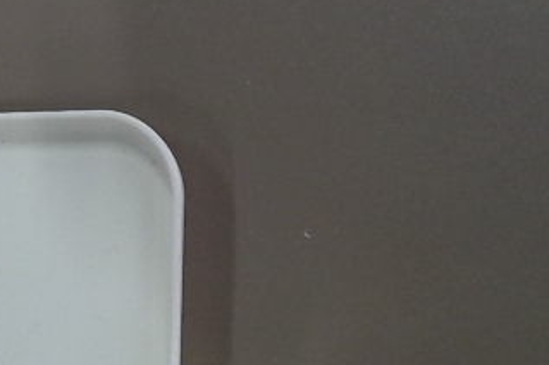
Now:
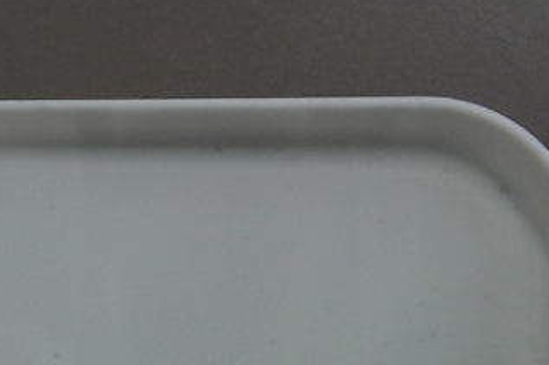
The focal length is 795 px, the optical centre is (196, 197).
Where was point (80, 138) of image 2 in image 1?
out of view
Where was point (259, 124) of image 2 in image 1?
[21, 127]
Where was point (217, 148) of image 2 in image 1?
[3, 142]
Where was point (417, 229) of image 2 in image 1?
[108, 189]
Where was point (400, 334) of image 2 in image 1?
[97, 251]
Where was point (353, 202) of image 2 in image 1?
[75, 173]
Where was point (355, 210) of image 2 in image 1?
[76, 178]
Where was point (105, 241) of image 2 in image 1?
out of view
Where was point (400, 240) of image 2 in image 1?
[99, 195]
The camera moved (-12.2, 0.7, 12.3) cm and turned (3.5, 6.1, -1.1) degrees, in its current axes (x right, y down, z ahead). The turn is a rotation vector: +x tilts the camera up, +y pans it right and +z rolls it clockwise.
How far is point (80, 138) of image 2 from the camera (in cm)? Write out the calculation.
In image 1: out of view, so can't triangulate
Estimated depth ~ 21.0 cm
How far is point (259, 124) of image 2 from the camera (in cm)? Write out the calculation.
In image 1: (21, 127)
Lens distortion: small
Corrected for the turn = (21, 127) rotated by (-3.5, -6.1, 1.1) degrees = (-68, 170)
Shift in x = -68 - 259 = -327 px
Pixels from centre = -68 - 196 = -264 px
Depth = (focal length * move right - pixels from centre * move ahead) / shift = (795 * (-12.2) - (-264) * 12.3) / (-327) = (-9699 - (-3247.2)) / (-327) = -6451.8 / (-327) = 19.7 cm
